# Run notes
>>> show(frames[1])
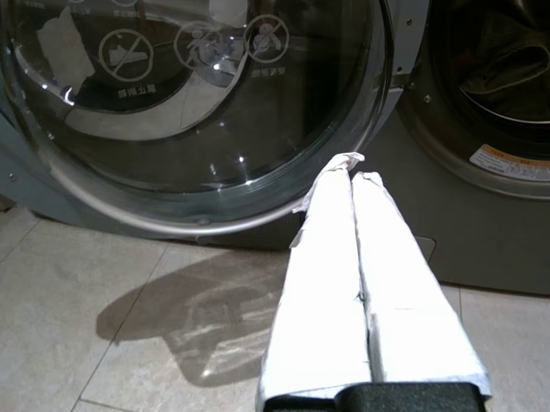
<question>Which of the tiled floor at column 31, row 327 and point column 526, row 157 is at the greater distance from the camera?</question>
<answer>The tiled floor at column 31, row 327, it's more distant.</answer>
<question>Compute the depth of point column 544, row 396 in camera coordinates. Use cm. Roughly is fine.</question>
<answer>Its depth is about 72 cm.</answer>
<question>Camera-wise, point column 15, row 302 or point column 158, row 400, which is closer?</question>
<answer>Closer: point column 158, row 400</answer>
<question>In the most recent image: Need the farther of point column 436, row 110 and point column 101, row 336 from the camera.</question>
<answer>Probably point column 101, row 336.</answer>
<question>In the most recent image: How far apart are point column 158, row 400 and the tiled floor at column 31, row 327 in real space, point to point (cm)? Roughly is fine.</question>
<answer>It comes to 33 cm.</answer>
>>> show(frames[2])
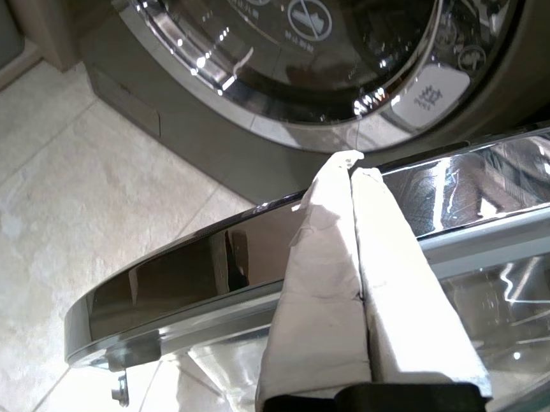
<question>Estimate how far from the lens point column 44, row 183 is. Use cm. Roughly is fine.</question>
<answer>I'd say 88 cm.</answer>
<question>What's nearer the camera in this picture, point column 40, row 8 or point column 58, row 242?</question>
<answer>Point column 40, row 8, I think.</answer>
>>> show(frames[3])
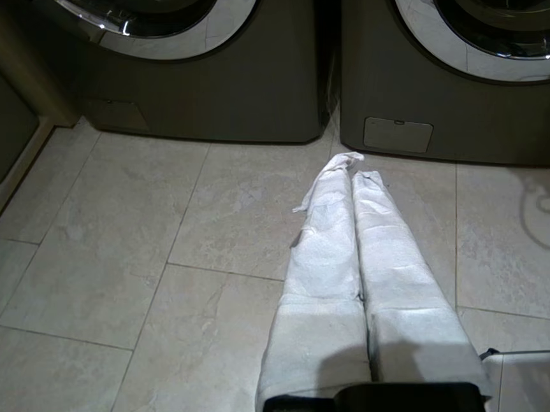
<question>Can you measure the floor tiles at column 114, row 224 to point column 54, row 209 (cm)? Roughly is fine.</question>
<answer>That's roughly 19 cm.</answer>
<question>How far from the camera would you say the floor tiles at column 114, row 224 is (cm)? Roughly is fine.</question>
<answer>112 cm from the camera.</answer>
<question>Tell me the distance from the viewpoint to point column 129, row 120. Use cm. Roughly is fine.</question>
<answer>Point column 129, row 120 sits about 119 cm away.</answer>
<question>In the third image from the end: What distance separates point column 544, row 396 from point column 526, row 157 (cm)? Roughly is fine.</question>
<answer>About 45 cm.</answer>
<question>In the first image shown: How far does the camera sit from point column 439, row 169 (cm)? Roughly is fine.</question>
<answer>Around 68 cm.</answer>
